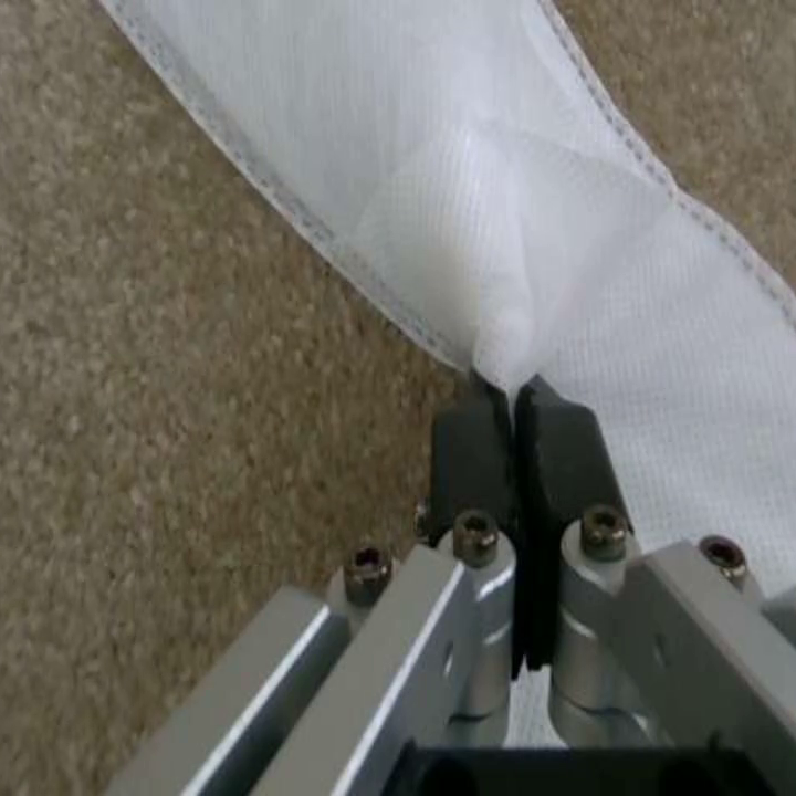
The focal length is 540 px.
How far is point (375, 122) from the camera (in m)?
0.13
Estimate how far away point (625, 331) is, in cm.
13.7
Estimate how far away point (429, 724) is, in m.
0.07
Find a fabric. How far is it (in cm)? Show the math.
Location: (443, 145)
Edge pixels: (476, 367), (669, 174)
Size in pixels = sqrt((669 - 476)^2 + (367 - 174)^2) = 273 px
Real size ≈ 7.0 cm
Depth = focal length * real size / size in pixels = 540 * 7.0 / 273 = 13.8 cm
